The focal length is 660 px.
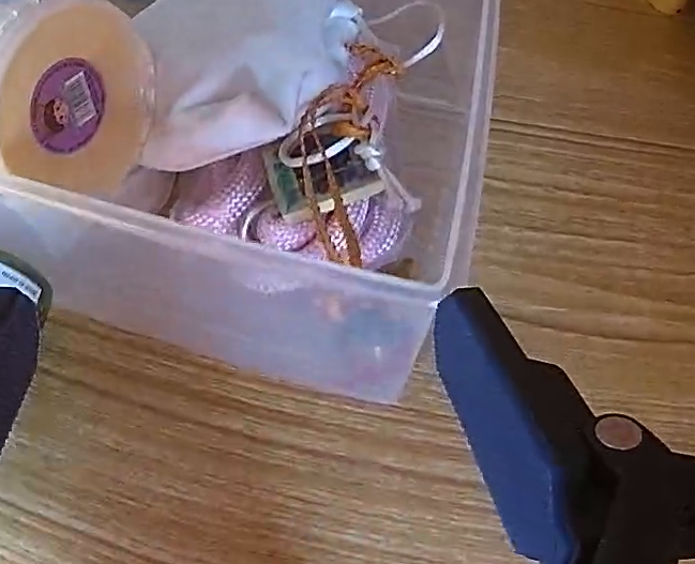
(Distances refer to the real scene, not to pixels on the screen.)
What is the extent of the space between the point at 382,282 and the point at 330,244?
0.068m

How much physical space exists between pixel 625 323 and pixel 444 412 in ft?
0.241

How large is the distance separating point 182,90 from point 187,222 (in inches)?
1.93

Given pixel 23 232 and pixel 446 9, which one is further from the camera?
pixel 446 9

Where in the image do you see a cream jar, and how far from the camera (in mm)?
(30,89), 161 mm

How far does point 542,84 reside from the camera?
0.288 metres

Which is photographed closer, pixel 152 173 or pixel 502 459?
pixel 502 459

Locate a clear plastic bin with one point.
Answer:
(463,108)

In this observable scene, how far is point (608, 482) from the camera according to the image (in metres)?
0.077

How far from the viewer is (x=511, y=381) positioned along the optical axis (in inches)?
3.67

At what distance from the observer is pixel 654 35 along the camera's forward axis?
0.311 meters

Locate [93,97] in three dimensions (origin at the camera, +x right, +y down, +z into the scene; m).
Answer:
(-0.076, -0.054, 0.182)

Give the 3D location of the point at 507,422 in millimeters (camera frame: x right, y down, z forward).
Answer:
(23, 20, 91)

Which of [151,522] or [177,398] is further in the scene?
[177,398]

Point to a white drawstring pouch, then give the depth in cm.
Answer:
[244, 51], 17.7 cm

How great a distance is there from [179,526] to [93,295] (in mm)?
76

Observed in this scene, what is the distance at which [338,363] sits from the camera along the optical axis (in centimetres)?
18.4

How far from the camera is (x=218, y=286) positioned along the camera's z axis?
0.532 feet

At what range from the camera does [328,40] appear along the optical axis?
18.5cm

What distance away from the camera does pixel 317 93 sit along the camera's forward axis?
7.24 inches
